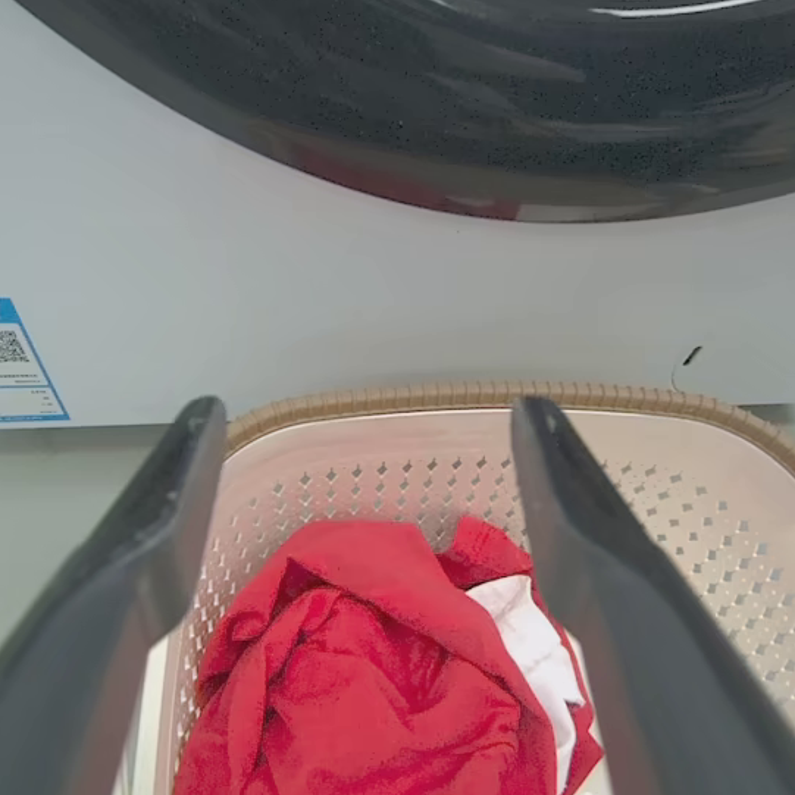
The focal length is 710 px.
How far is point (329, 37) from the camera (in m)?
0.207
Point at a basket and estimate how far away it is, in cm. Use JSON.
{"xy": [379, 454], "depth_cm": 33.0}
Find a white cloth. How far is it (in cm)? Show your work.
Pixel: (522, 623)
Endpoints: (498, 579), (574, 748)
Apparent span = sqrt((574 - 498)^2 + (748 - 579)^2) = 185 px
Physical span: about 8.1 cm
Distance from the camera = focal length * physical span / apparent span = 710 * 8.1 / 185 = 31.1 cm
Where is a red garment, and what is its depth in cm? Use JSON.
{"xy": [366, 758], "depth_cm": 25.8}
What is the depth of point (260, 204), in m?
0.289
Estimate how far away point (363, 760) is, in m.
0.257
